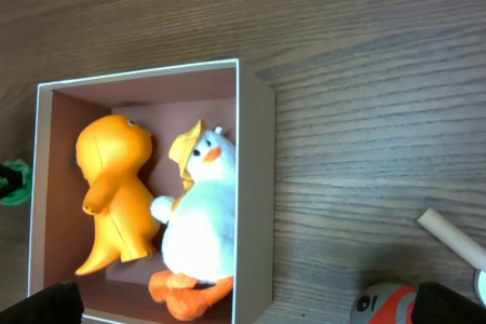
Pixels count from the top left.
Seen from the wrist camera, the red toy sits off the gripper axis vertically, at 105 millimetres down.
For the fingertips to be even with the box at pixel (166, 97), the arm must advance 265 millimetres.
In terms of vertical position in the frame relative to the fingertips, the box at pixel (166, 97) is further up.
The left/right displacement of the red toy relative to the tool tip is 93 millimetres to the right.
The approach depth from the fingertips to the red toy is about 103 millimetres.
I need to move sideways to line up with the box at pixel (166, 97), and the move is 74 millimetres to the left.
